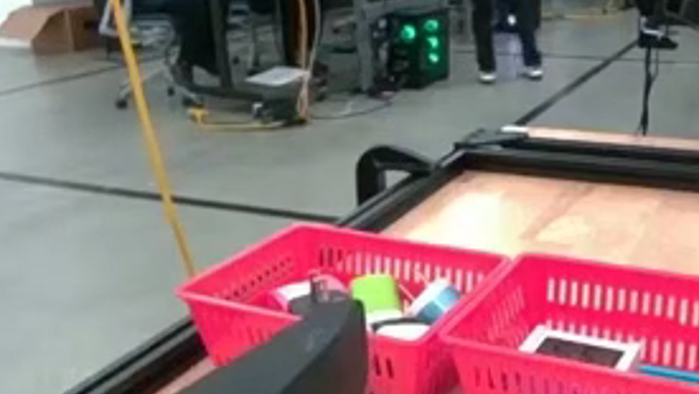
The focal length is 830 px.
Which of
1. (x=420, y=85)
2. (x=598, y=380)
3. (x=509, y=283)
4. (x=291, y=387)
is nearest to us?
(x=291, y=387)

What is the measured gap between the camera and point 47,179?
3.756m

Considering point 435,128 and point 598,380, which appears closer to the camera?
point 598,380

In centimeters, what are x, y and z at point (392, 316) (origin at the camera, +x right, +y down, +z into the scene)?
(2.6, 6.7, 47.1)

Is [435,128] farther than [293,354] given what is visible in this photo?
Yes

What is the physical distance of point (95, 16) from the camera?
20.847ft

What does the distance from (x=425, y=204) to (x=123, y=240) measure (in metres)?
2.489

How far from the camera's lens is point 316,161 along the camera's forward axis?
378.7 cm

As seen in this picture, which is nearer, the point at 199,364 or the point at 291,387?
the point at 291,387

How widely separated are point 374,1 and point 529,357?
475.8cm

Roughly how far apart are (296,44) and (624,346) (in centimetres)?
467.6

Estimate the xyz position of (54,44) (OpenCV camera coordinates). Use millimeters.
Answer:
(-2059, -1107, 6463)

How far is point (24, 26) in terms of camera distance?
6.439 metres

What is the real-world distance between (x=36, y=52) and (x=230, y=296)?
21.509 feet

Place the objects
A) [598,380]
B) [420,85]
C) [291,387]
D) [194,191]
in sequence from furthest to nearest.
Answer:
1. [420,85]
2. [194,191]
3. [598,380]
4. [291,387]

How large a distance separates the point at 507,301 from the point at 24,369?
205.4 cm

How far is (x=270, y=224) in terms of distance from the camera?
310.5 centimetres

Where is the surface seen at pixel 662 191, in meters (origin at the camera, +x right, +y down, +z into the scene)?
(0.284, -0.005, 0.711)

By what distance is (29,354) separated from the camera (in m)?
2.340

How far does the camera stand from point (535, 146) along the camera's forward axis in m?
0.829

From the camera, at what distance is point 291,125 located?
4407 millimetres

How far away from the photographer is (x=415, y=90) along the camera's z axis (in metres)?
4.960

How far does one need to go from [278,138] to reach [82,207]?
41.98 inches
